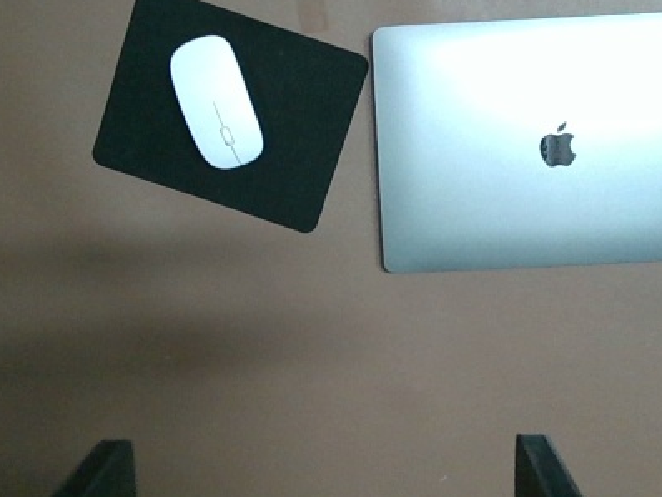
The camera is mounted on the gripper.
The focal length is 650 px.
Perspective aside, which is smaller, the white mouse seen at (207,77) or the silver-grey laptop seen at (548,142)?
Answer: white mouse
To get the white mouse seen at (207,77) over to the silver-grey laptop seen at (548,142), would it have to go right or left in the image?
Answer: right
